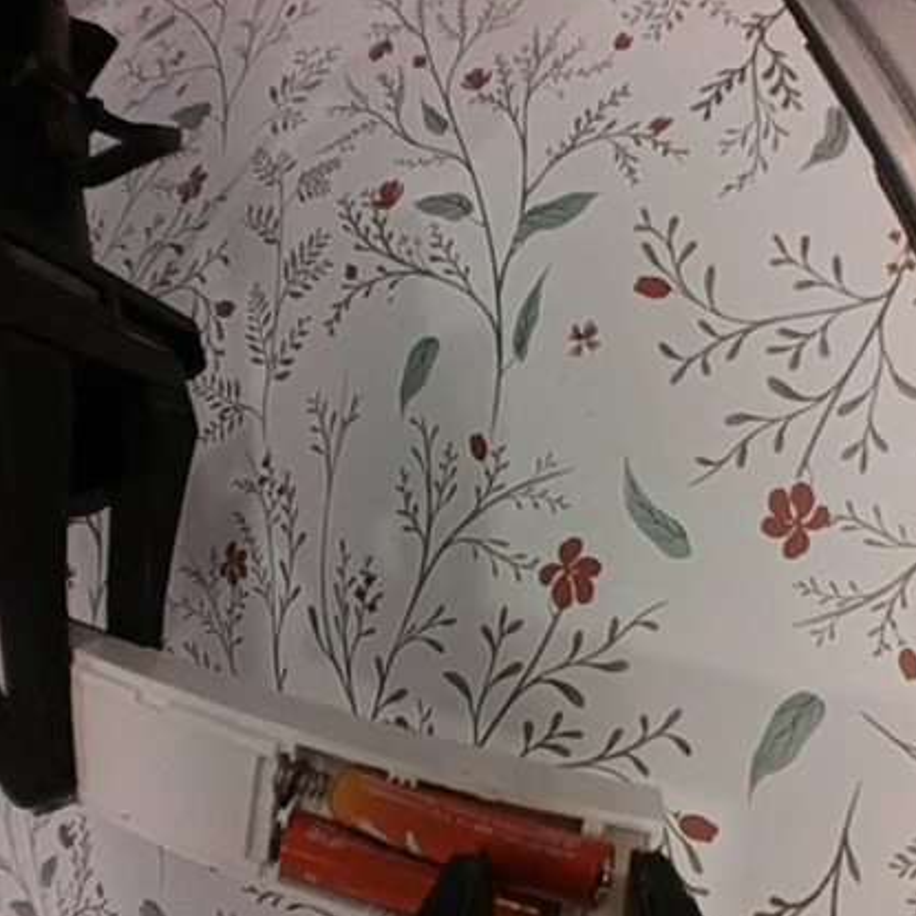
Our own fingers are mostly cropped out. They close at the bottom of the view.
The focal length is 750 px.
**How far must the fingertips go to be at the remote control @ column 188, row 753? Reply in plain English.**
The remote control @ column 188, row 753 lies roughly 6.2 centimeters from the fingertips.

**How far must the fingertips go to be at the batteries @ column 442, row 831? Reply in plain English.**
The batteries @ column 442, row 831 lies roughly 1.9 centimeters from the fingertips.

